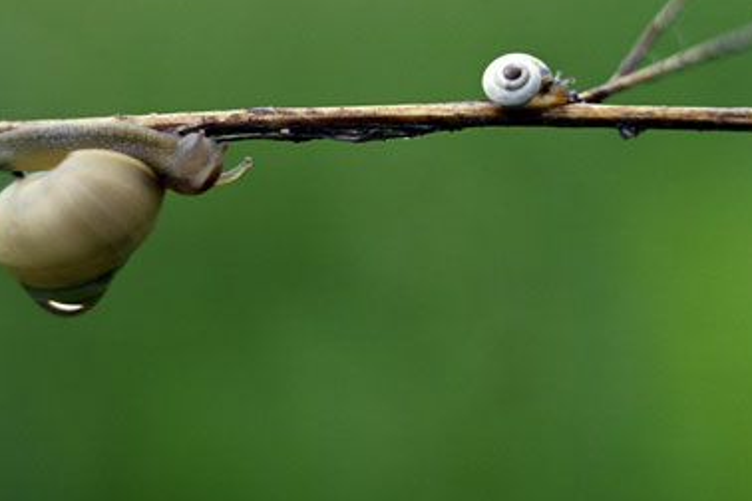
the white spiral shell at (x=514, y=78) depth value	13.8 cm.
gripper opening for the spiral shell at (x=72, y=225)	1.9 cm.
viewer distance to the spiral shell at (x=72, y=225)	14.1 cm.
